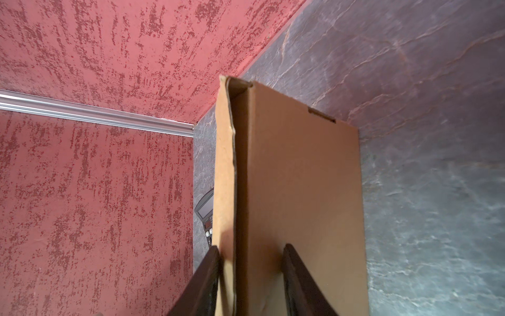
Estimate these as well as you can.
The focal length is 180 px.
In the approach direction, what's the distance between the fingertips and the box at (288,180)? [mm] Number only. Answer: 27
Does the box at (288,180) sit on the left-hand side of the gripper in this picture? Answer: Nope
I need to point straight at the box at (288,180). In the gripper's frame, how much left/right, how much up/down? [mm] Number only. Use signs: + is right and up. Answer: (25, 26)
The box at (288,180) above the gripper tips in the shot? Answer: Yep
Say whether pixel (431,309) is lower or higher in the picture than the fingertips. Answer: Lower
